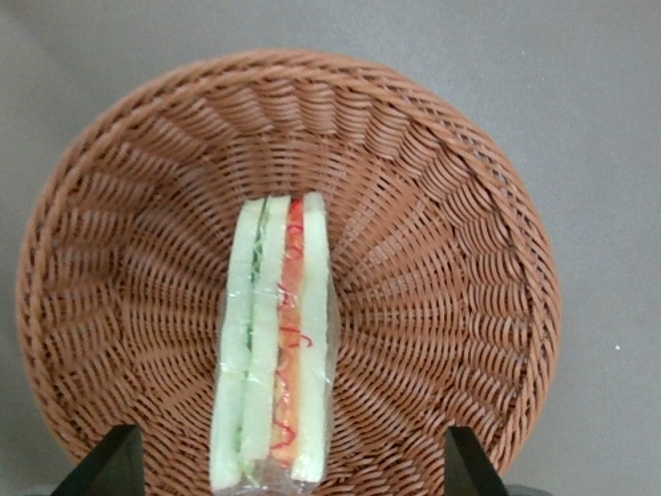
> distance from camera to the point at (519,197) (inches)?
About 10 in.
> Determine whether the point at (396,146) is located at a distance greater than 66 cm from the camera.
No.
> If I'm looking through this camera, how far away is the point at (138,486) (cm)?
About 15 cm.
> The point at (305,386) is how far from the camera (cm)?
About 23 cm.
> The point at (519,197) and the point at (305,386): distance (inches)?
About 5 in.
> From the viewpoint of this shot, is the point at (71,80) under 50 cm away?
Yes.
